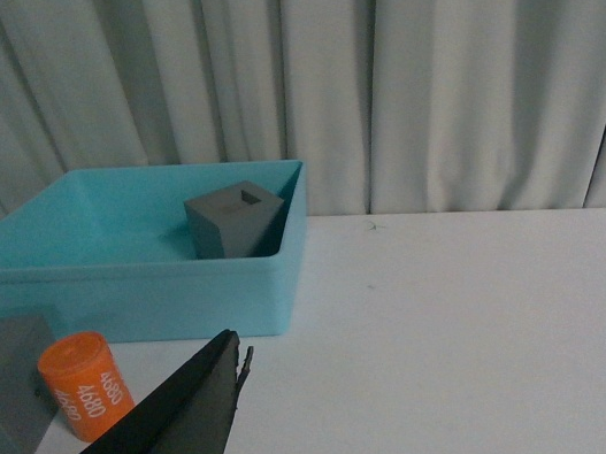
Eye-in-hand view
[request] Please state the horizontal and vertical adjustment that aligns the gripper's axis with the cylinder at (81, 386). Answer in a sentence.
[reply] You'd move 23.3 centimetres left and 21.3 centimetres down.
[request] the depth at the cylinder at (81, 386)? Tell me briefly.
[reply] Somewhere near 35.4 centimetres.
